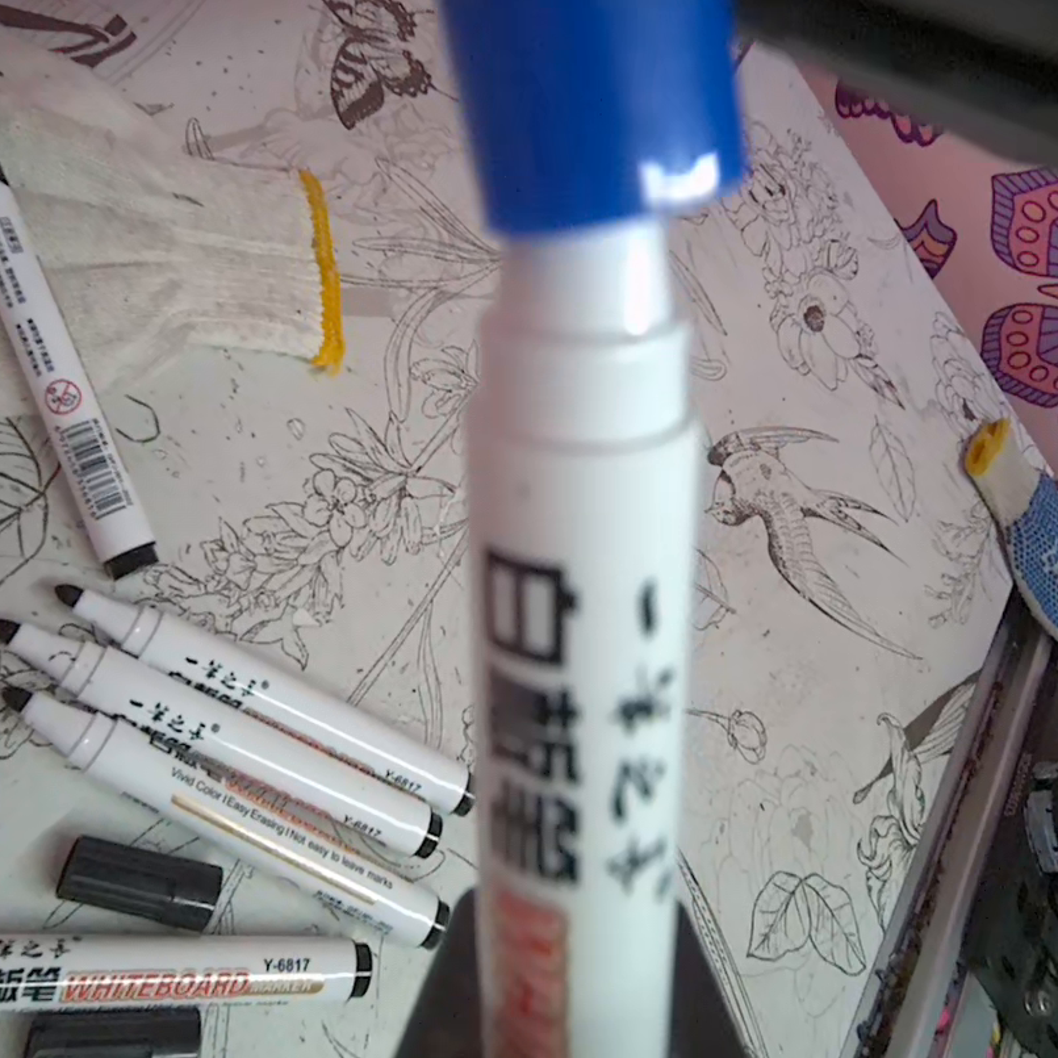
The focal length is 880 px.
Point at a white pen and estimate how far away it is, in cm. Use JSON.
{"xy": [95, 676], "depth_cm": 21.6}
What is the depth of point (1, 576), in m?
0.221
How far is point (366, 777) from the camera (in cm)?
24.8
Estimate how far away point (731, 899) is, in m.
0.324
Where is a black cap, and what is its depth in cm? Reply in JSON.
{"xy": [121, 878], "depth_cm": 20.4}
